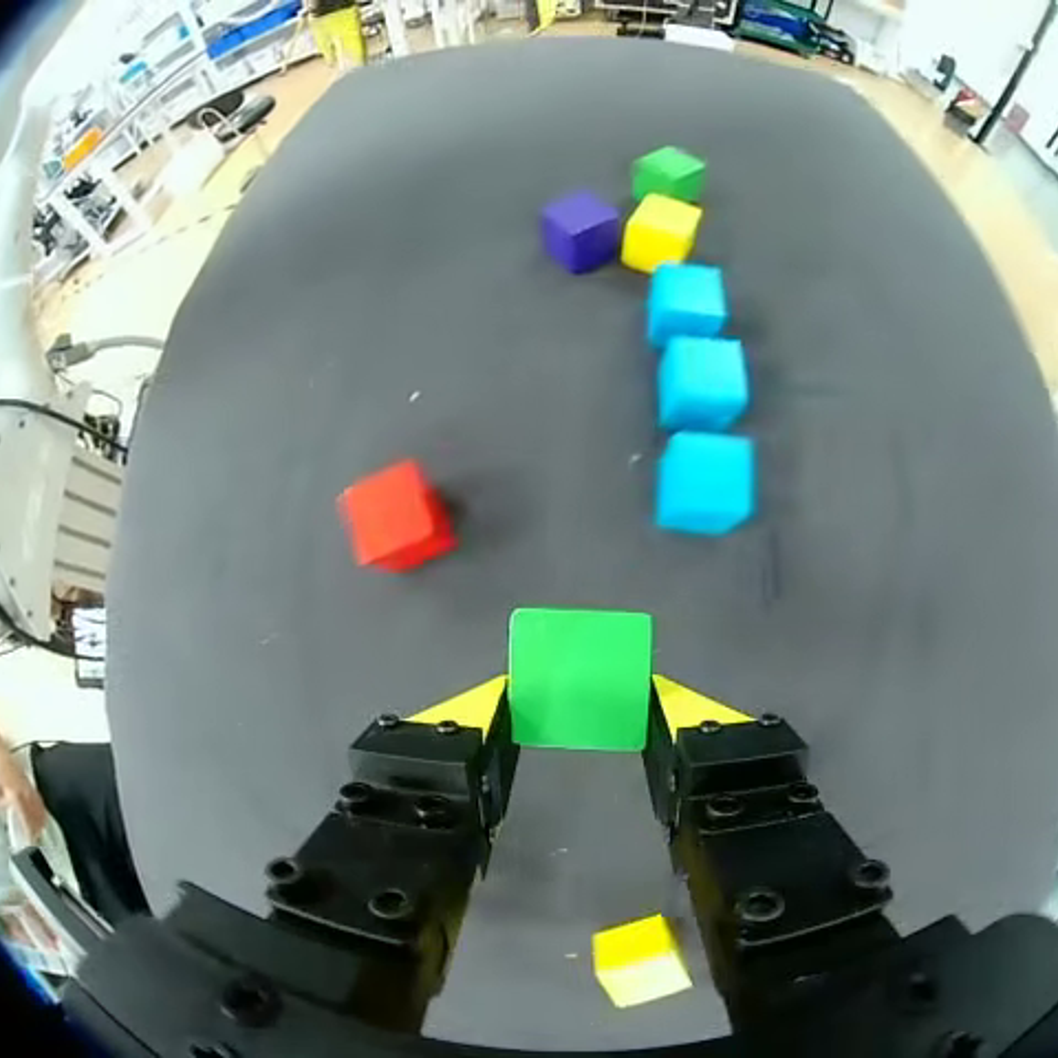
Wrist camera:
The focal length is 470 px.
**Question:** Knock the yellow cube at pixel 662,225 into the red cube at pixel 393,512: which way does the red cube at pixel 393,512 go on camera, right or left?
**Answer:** Left.

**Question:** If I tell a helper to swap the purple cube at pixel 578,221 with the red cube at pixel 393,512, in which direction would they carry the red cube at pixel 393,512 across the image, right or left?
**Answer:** Right.

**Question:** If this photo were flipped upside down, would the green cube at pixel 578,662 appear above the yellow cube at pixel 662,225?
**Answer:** Yes.

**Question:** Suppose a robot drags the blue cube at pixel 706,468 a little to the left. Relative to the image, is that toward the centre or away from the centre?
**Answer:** Toward the centre.

